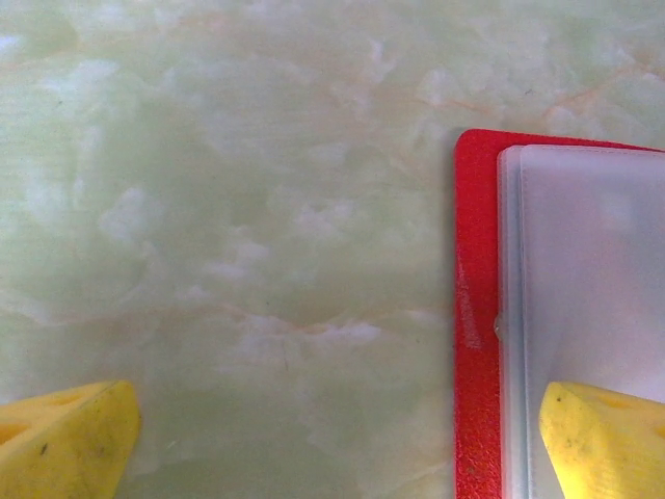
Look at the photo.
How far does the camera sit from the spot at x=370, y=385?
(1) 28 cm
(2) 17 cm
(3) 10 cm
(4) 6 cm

3

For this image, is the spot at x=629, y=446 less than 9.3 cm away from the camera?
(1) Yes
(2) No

1

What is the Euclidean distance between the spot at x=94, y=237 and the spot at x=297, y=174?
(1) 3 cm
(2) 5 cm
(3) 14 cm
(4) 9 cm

2

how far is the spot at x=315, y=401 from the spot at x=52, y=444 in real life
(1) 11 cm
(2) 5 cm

2

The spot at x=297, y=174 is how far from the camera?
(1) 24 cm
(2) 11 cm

2

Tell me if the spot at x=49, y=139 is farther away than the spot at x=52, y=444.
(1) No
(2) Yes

2

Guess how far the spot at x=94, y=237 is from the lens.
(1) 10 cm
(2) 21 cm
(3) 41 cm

1

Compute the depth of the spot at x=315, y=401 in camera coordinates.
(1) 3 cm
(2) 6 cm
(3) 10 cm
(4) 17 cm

3

